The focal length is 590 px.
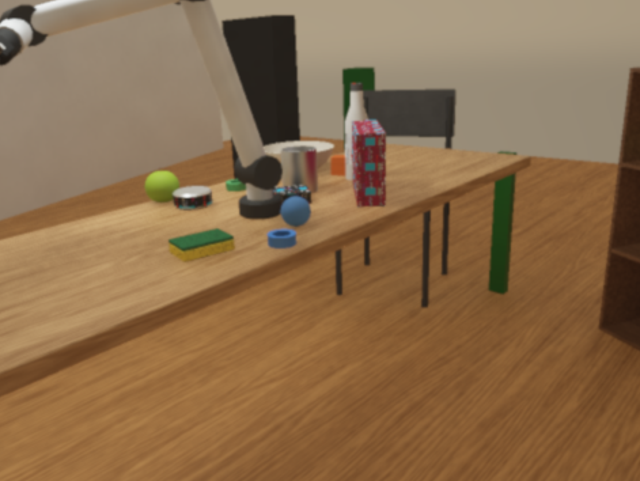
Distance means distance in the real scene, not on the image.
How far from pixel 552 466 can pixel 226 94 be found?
124.2cm

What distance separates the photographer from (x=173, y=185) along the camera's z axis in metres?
1.288

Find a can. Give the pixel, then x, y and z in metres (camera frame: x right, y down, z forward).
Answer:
(192, 197), at (-0.272, -0.092, 1.232)

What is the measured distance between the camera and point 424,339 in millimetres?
2206

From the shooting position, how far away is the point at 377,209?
1.196 metres

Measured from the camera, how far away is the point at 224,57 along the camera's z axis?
3.402ft

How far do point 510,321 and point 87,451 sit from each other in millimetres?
1583

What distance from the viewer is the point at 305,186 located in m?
1.293

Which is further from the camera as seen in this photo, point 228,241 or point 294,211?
point 294,211

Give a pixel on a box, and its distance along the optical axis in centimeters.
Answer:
(368, 163), 119.1 centimeters

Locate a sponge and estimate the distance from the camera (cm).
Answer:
[201,245], 94.9 cm

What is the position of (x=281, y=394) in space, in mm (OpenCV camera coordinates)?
(-122, 493, 1878)

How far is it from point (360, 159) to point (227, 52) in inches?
13.30

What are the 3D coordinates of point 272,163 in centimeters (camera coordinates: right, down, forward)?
(-9.3, -15.1, 114.2)

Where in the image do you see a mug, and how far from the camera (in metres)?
[299,166], 1.315 metres

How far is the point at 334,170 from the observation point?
1516mm

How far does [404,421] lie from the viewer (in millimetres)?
1735

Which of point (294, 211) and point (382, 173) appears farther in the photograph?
point (382, 173)

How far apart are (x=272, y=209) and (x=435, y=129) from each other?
1.625 meters

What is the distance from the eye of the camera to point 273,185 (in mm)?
1156

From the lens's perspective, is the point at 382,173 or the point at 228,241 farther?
the point at 382,173
